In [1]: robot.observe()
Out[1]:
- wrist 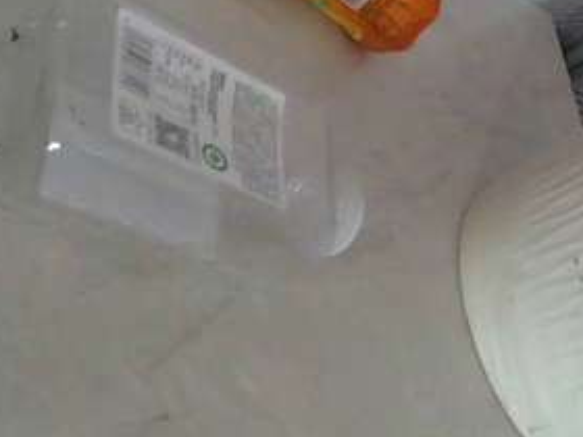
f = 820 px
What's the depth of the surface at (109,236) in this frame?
roughly 33.6 cm

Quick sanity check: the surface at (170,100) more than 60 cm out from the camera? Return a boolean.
false

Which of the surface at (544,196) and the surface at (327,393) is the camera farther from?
the surface at (544,196)

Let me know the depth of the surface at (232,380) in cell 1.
roughly 34.9 cm

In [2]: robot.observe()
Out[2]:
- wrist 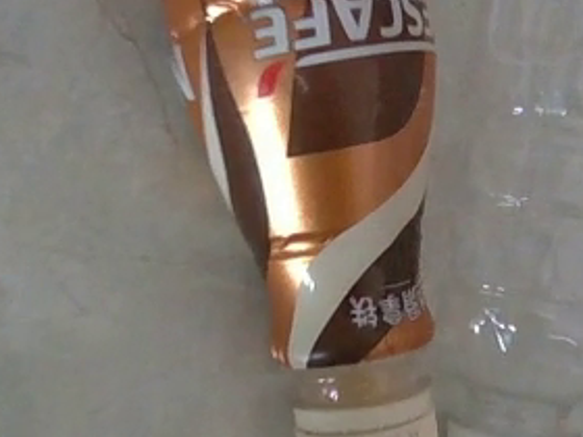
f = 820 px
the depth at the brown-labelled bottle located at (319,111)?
roughly 16.2 cm

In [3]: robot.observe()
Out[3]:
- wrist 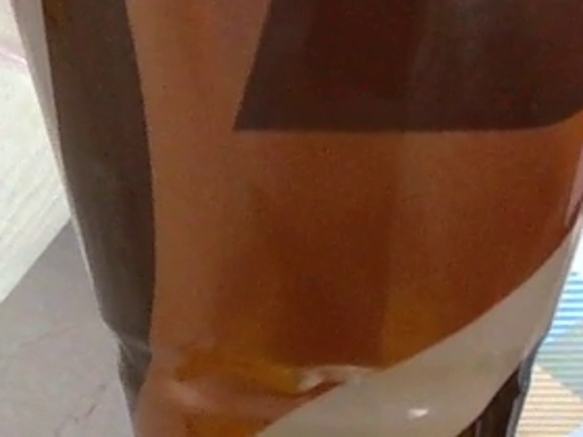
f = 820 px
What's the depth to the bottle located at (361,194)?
roughly 5.3 cm

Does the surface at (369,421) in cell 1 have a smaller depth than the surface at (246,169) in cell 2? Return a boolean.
false

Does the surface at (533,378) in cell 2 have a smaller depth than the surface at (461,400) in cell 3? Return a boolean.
false

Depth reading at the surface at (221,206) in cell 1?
roughly 32.1 cm

